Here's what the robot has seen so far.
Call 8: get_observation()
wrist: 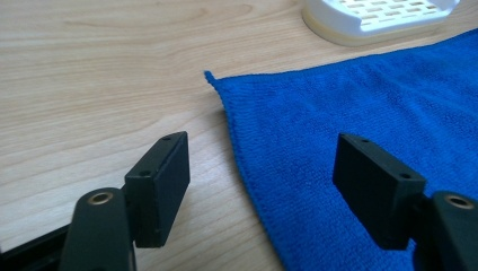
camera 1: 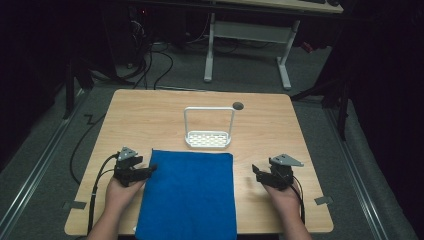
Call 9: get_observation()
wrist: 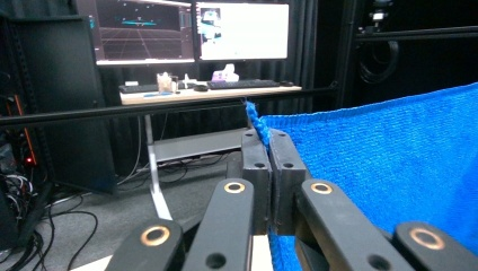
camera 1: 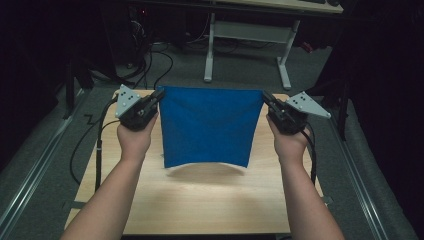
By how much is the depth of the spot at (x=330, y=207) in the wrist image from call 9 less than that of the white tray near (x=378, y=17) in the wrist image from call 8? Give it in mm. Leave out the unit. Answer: 154
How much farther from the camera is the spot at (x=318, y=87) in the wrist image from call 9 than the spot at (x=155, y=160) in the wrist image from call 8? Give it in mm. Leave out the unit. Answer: 1483
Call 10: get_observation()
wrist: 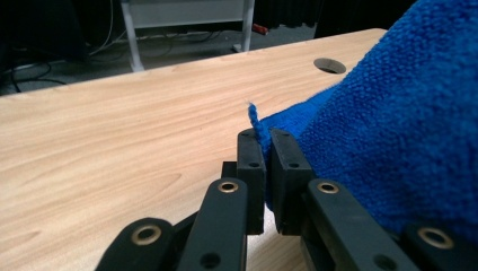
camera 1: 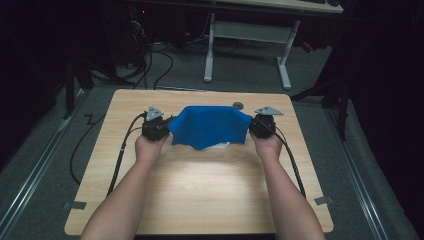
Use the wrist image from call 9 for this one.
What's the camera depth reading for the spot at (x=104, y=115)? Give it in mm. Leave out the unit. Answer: 890
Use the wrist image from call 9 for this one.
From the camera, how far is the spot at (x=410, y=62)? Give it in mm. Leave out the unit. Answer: 1179
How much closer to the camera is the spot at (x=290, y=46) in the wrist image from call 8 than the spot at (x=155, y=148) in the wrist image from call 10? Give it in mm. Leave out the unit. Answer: 30
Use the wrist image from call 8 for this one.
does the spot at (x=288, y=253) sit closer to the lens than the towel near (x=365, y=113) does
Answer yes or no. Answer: Yes
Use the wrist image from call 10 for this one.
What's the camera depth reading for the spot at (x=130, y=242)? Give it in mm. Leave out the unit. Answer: 52
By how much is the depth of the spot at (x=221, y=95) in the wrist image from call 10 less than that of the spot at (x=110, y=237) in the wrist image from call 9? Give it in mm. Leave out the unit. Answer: 1037
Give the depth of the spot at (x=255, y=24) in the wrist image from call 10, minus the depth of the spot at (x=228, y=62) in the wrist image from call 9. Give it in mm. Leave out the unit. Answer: 541
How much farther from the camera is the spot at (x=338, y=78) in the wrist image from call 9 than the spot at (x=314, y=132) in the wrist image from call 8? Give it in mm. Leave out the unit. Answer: 1277
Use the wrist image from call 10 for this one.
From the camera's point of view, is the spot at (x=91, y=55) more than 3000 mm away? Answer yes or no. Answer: No
